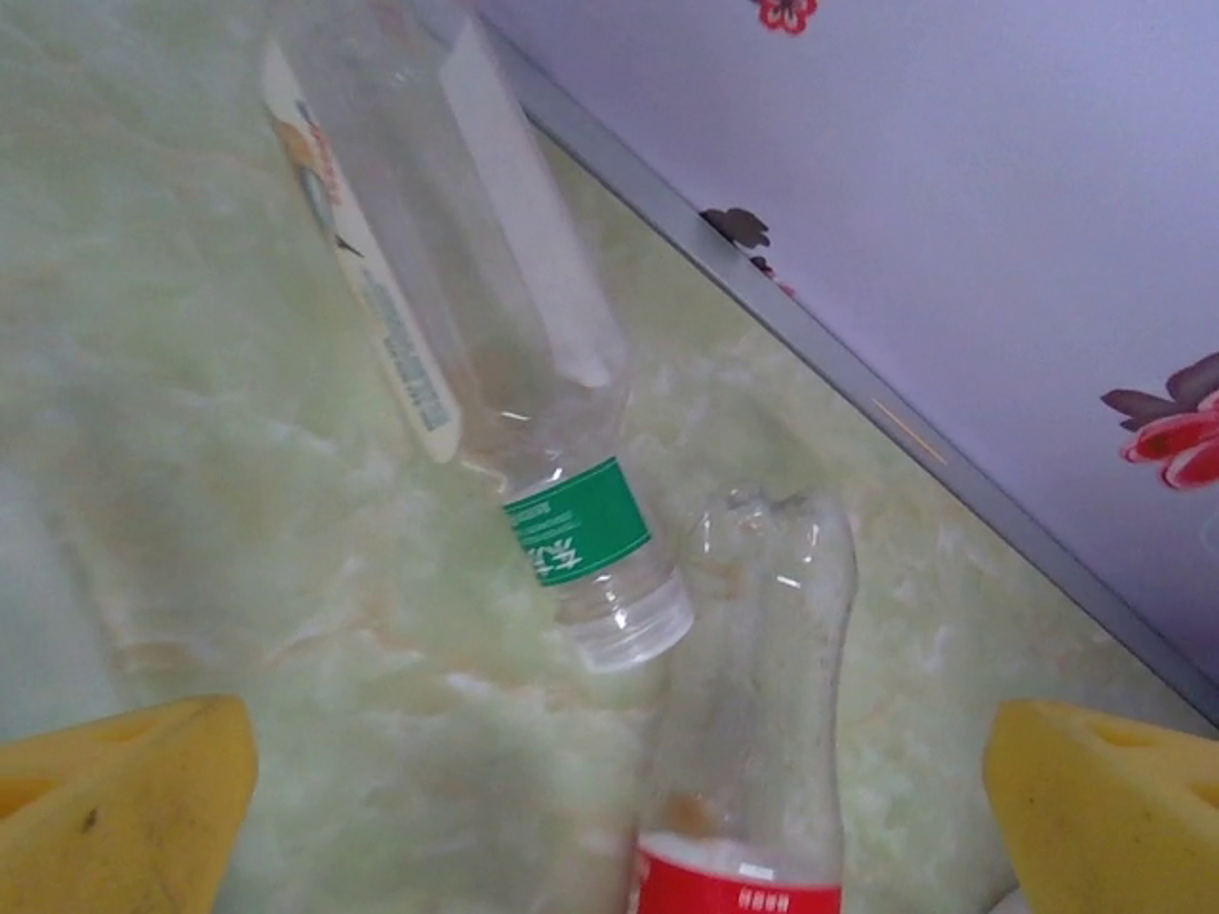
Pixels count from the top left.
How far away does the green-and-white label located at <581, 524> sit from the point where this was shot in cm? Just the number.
21.1
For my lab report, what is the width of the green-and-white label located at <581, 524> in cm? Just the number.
3.5
